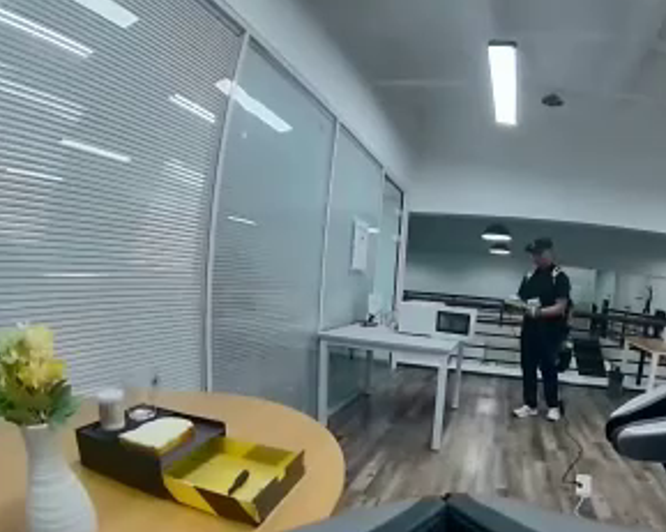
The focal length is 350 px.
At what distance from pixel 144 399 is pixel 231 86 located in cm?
156.8

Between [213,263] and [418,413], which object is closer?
[213,263]

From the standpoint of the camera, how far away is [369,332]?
8.617 ft

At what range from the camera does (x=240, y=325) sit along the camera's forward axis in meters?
1.93

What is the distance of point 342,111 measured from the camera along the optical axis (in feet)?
9.07

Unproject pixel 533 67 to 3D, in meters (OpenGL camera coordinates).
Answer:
(1.795, 2.022, -2.825)

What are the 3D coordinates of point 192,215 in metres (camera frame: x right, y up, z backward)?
(-0.646, 0.236, -1.641)

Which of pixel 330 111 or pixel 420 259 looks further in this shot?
pixel 420 259

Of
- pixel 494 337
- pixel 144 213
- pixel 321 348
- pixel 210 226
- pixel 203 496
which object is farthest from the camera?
pixel 494 337

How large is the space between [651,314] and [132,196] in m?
5.29

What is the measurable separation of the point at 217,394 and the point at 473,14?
3.11 m

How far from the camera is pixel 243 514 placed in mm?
488

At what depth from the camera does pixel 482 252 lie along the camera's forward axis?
4355mm

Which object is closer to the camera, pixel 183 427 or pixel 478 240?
pixel 183 427

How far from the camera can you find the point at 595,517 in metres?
1.12

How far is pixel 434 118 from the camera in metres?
4.09

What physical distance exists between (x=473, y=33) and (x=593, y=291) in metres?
3.43

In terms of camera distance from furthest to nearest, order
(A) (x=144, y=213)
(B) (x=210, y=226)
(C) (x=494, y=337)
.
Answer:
1. (C) (x=494, y=337)
2. (B) (x=210, y=226)
3. (A) (x=144, y=213)

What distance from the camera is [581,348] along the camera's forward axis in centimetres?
341.7

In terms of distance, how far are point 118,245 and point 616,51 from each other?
383.2 centimetres

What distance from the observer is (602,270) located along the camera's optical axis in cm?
363.3

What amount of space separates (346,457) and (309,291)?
1.17 metres

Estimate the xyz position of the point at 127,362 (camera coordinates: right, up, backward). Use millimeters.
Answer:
(-834, -355, -1343)
